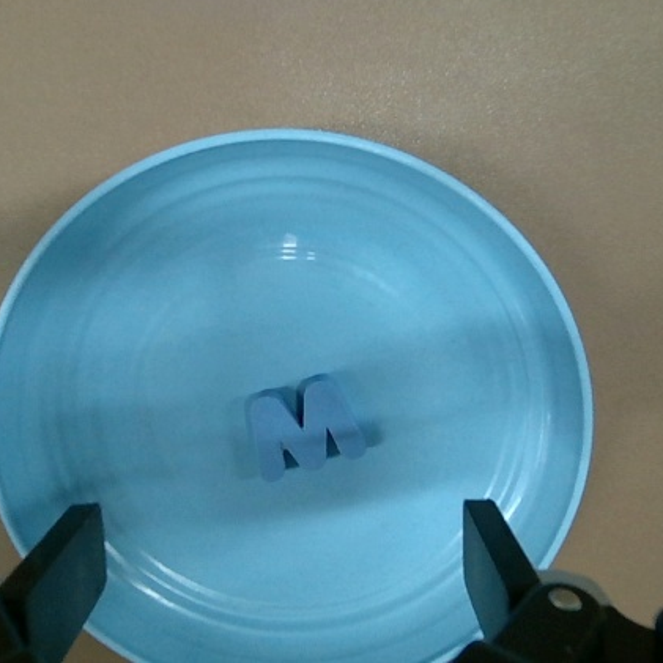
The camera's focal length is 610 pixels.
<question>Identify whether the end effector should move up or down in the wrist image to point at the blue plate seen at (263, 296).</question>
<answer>Up</answer>
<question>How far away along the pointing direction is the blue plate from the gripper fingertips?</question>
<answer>0.050 m</answer>
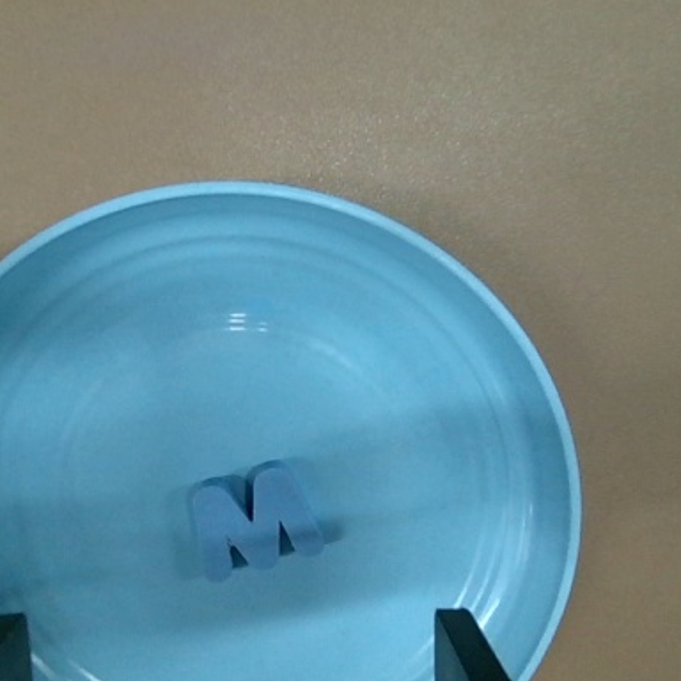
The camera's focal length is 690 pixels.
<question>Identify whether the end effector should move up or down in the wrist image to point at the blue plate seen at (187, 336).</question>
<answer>Up</answer>
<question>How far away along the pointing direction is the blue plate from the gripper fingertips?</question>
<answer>0.047 m</answer>
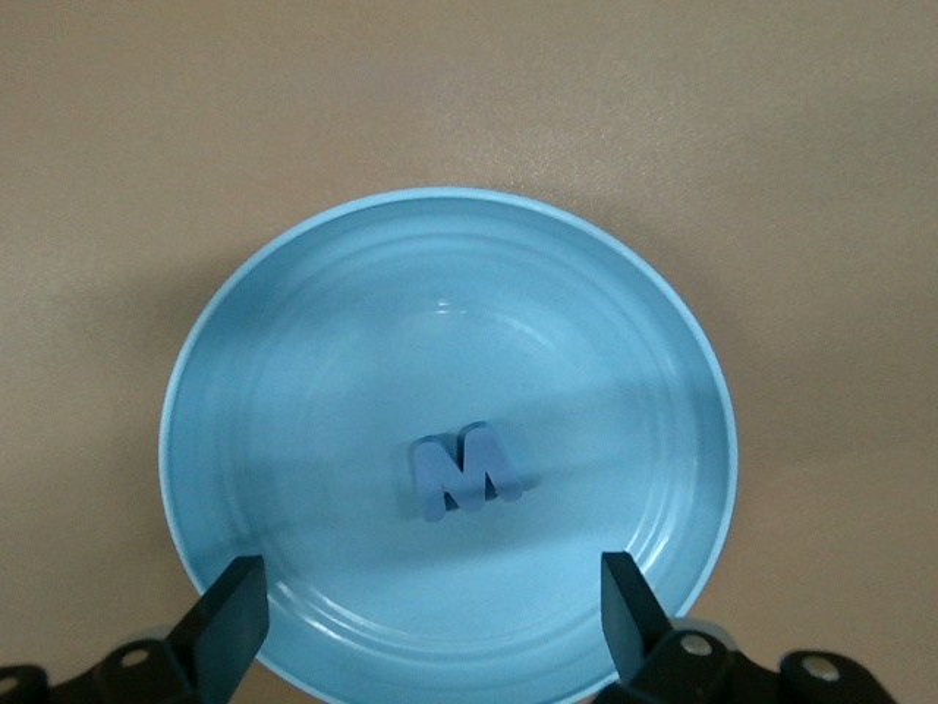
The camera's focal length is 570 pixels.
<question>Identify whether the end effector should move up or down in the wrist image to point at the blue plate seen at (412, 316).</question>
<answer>Up</answer>
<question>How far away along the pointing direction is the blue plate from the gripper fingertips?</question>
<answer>0.045 m</answer>
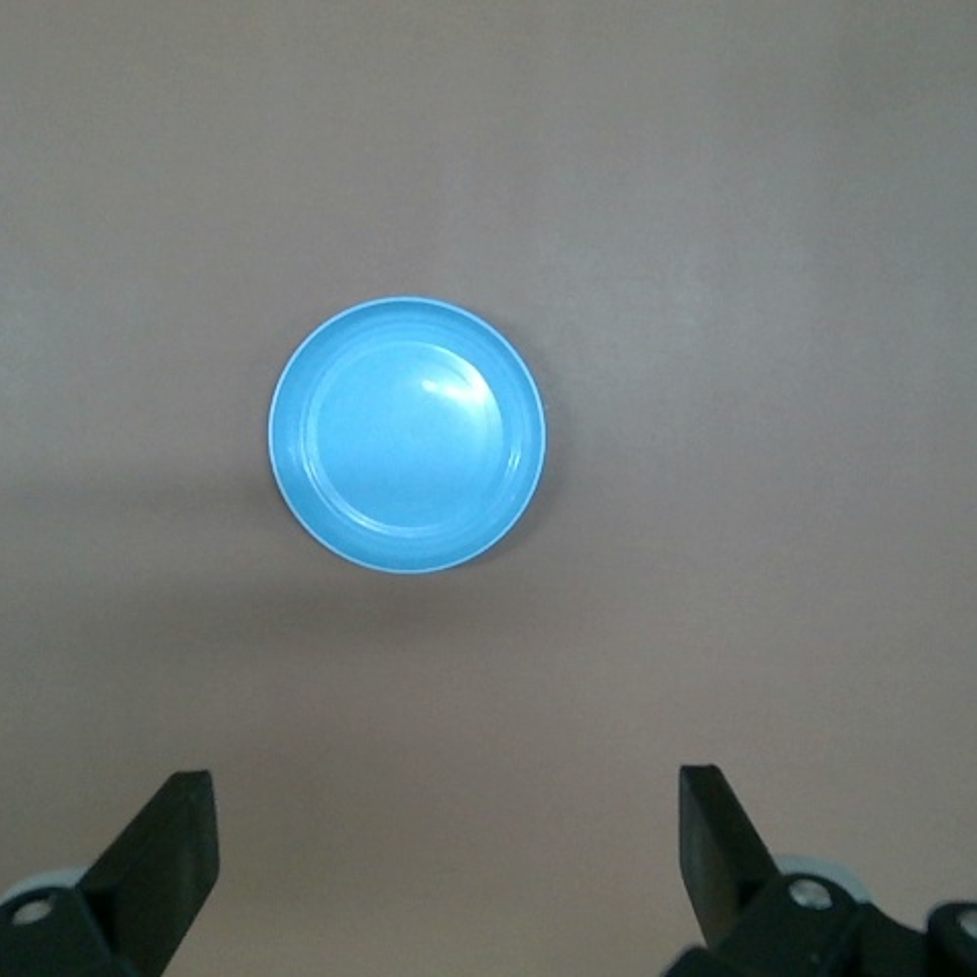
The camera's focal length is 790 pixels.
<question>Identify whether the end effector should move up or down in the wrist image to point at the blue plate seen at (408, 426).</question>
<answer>Up</answer>
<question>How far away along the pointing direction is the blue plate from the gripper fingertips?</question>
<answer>0.426 m</answer>
